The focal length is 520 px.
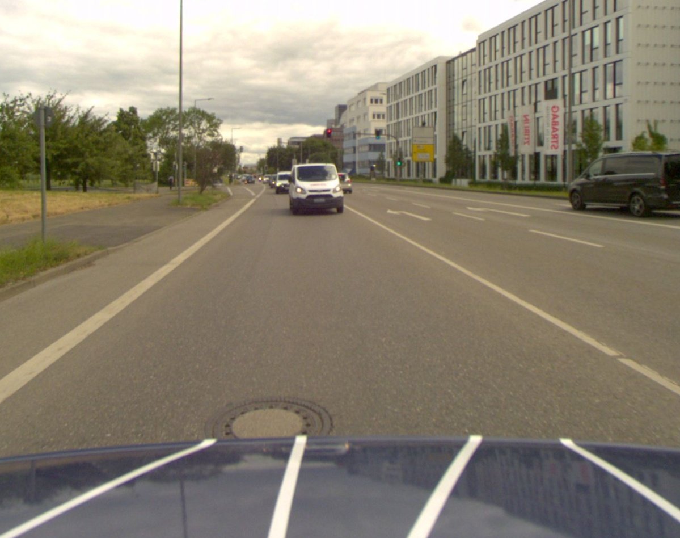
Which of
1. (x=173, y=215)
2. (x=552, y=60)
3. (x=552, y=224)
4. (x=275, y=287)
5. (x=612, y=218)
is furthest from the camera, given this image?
(x=552, y=60)

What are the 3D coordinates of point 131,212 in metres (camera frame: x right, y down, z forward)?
(-8.91, -2.39, 21.12)

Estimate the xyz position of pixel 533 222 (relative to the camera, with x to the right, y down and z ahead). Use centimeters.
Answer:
(566, -146, 1578)

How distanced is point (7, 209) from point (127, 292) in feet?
43.9

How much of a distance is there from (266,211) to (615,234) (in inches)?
547

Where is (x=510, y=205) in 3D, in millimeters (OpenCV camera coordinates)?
(7016, -2738, 22080)

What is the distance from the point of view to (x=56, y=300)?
7.20 meters

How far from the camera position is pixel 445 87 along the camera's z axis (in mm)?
74584

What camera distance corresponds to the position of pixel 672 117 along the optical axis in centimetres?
4197

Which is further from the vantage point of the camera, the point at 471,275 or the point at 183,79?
the point at 183,79

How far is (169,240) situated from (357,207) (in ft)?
37.1

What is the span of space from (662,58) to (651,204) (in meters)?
34.2

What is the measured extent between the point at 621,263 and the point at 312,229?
8592 millimetres

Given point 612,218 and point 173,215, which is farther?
point 173,215

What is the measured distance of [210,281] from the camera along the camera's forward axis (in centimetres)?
829

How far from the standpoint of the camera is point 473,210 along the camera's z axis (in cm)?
2030

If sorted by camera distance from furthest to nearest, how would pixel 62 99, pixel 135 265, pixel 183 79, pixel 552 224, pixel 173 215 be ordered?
pixel 62 99
pixel 183 79
pixel 173 215
pixel 552 224
pixel 135 265

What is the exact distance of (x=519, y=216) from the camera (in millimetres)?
17695

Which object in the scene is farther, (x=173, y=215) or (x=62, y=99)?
(x=62, y=99)

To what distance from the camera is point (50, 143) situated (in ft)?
94.7

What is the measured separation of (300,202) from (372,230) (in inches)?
208

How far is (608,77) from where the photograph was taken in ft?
141

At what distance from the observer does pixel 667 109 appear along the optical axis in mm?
41730
